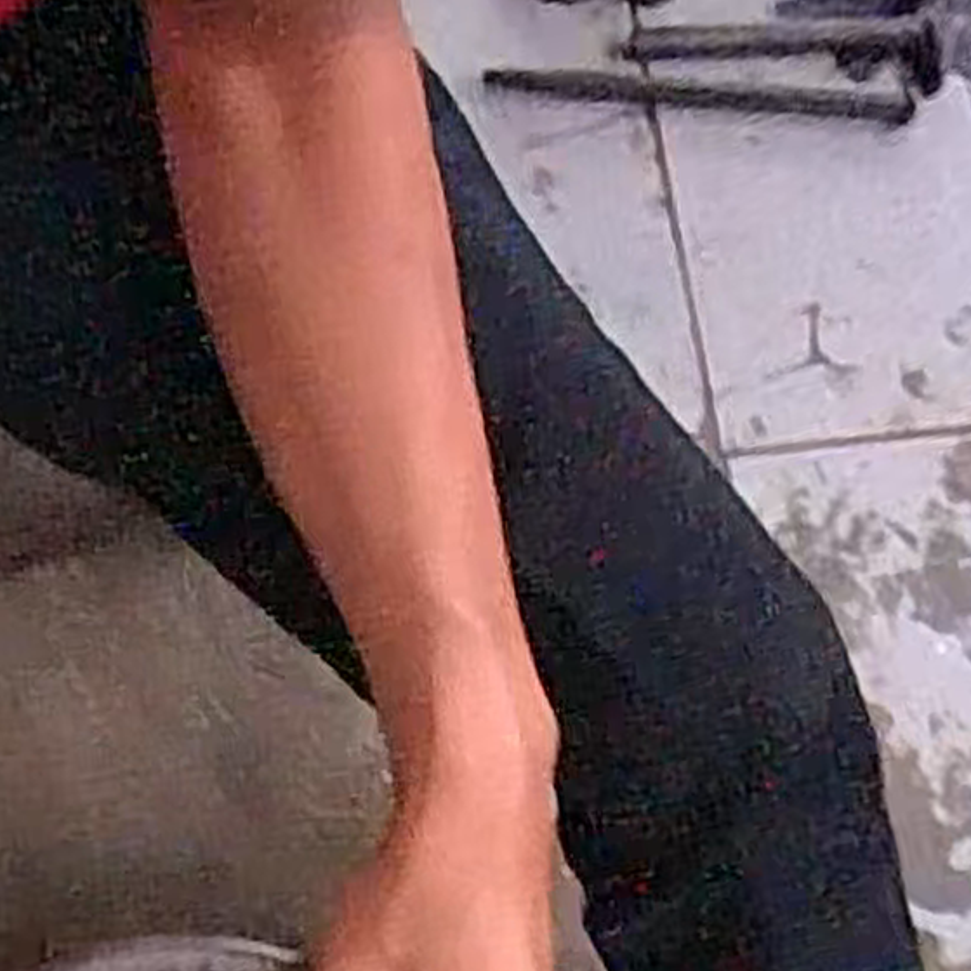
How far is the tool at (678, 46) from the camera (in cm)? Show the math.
Opposite edges: (482, 72), (945, 69)
Physical size across the view ≈ 30.4 cm
Size in pixels = √((945 - 482)² + (72 - 69)²) = 463 px
Focal length ≈ 1360 px
Depth = focal length · physical size / size in pixels = 1360 · 30.4 / 463 = 89.3 cm
